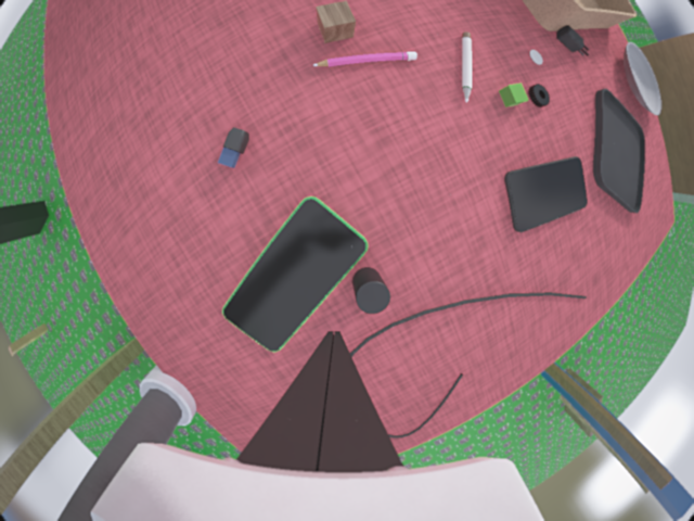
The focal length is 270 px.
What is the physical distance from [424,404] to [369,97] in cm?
37.0

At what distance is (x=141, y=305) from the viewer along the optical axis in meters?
0.26

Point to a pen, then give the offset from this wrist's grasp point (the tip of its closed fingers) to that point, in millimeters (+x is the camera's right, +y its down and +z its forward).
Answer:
(466, 64), offset (132, -245, 69)

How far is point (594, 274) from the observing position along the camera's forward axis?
28.5cm

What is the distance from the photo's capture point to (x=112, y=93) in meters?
0.19

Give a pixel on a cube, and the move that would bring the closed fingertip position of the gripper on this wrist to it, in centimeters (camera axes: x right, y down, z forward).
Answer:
[513,94], offset (18.2, -21.5, 6.7)

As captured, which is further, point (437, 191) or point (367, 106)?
point (437, 191)

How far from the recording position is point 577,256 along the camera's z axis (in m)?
0.28

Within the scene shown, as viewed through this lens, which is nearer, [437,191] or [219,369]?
[437,191]

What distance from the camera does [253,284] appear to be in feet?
0.83

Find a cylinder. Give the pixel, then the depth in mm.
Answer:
(370, 291), 218 mm

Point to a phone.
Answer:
(294, 274)

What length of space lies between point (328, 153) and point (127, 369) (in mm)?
2023

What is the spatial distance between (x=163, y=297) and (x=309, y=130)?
24.6 centimetres

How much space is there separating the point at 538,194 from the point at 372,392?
308mm

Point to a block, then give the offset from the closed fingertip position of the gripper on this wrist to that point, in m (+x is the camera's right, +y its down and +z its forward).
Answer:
(335, 22), offset (-0.004, -0.258, 0.037)

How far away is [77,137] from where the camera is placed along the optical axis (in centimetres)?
19.9

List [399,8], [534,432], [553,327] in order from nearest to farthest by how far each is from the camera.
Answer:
1. [399,8]
2. [553,327]
3. [534,432]

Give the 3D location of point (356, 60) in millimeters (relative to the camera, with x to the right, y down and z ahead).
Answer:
(9, -192, 206)

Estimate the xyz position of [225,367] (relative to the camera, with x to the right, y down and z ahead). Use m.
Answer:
(-0.148, 0.130, 0.283)

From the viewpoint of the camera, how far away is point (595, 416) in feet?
2.51

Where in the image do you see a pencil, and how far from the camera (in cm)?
[368,59], 20.6 cm

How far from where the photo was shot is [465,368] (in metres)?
0.30
